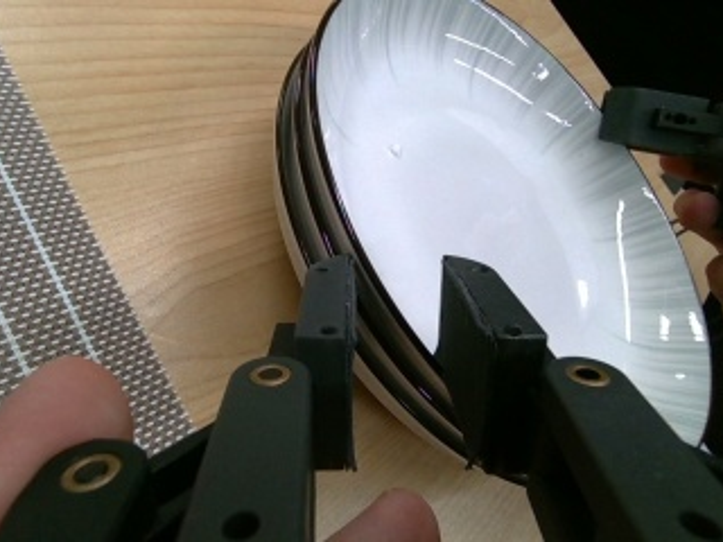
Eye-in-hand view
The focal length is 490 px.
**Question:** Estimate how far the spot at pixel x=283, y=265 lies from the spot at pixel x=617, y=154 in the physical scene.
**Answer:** 0.16 m

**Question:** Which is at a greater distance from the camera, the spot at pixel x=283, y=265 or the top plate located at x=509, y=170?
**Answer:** The top plate located at x=509, y=170

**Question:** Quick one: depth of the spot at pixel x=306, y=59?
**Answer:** 0.12 m

